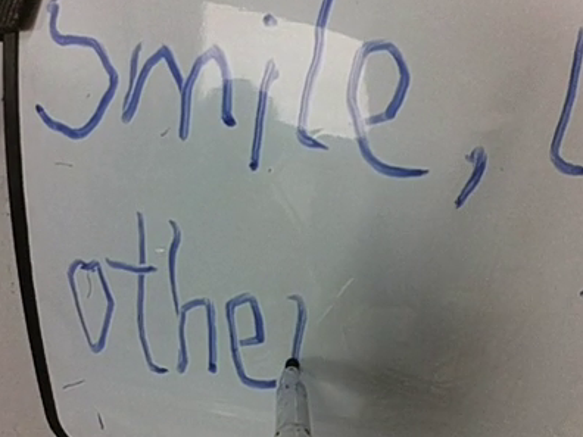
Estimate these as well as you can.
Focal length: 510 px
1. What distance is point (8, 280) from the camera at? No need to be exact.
Around 26 cm.
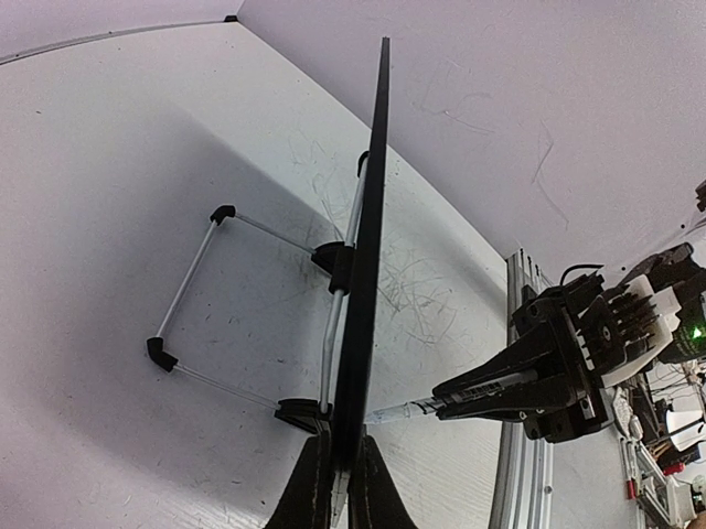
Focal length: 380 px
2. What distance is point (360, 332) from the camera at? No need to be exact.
Around 8 cm.
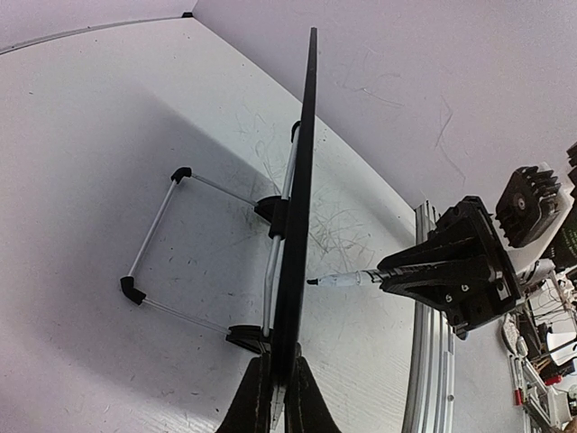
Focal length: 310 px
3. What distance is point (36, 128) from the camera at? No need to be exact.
Around 24 cm.
